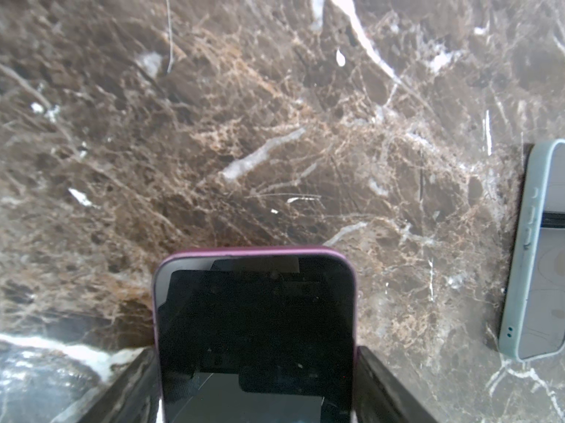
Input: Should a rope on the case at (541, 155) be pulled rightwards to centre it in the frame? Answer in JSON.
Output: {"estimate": "no"}
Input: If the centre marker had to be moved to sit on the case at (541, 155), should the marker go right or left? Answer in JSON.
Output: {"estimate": "right"}
